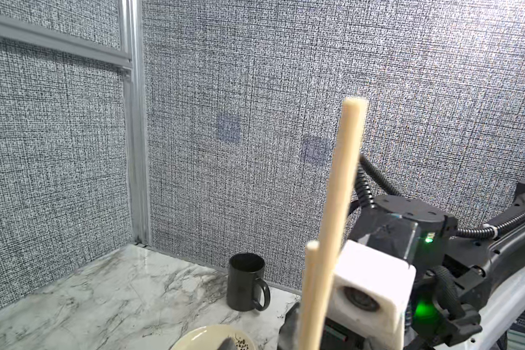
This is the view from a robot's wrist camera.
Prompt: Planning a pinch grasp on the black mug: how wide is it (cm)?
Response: 8.2

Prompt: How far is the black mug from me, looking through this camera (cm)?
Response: 54.2

